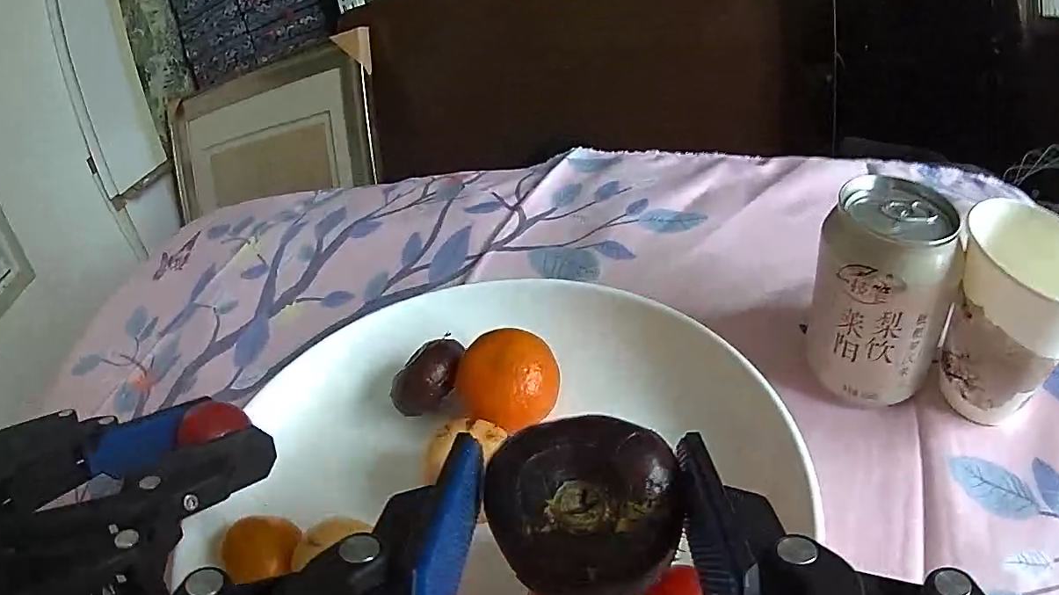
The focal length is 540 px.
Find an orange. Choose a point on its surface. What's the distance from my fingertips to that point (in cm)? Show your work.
Where the fingertips would meet: at (585, 460), depth ≈ 12.9 cm
Orange: at (506, 376), depth ≈ 21.7 cm
Ahead = object depth - fingertip depth = 21.7 - 12.9 = 8.8 cm
Right of the fingertips ≈ -3.1 cm
Down from the fingertips ≈ -1.0 cm
Straight-line distance = √(ahead² + right² + down²) = √(8.8² + (-3.1)² + (-1.0)²) = 9.4 cm
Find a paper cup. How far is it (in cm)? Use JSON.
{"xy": [1004, 308], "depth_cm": 16.2}
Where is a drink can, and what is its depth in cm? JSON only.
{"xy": [892, 253], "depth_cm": 17.8}
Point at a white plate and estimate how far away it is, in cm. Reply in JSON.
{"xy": [633, 360], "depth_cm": 24.5}
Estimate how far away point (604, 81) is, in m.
0.909
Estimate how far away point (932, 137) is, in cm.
74.5
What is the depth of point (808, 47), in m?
0.792
